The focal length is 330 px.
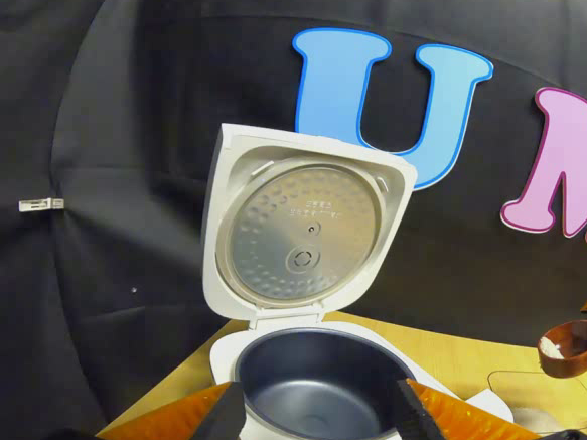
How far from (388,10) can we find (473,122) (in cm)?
26.3

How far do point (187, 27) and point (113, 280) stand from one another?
0.641m

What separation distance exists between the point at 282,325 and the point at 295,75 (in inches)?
17.87

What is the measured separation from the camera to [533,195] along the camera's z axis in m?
0.457

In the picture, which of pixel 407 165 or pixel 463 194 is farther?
pixel 463 194

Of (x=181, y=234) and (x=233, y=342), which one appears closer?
(x=233, y=342)

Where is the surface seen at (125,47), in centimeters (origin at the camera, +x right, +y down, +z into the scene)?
(-38.0, -43.9, 55.0)

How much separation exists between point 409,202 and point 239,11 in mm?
527

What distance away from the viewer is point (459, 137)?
46.8 centimetres

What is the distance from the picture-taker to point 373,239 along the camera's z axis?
0.406 meters

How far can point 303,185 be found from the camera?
12.82 inches

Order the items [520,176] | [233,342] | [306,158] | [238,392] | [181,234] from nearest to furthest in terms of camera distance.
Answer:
[238,392]
[306,158]
[233,342]
[520,176]
[181,234]

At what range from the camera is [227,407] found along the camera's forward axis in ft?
0.373

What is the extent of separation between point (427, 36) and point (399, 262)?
0.480 meters

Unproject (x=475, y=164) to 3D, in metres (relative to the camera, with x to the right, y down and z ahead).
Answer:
(0.305, -0.113, 0.478)

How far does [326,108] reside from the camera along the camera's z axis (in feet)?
1.691

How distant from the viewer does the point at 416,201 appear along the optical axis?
0.540 m

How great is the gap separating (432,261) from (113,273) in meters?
0.690

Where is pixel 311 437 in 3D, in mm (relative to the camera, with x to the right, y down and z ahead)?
(10, 199, 206)

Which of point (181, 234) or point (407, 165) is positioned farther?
point (181, 234)

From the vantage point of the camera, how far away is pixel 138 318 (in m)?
0.699

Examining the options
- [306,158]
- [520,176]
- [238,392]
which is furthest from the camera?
[520,176]

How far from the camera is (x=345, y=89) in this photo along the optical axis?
19.43 inches
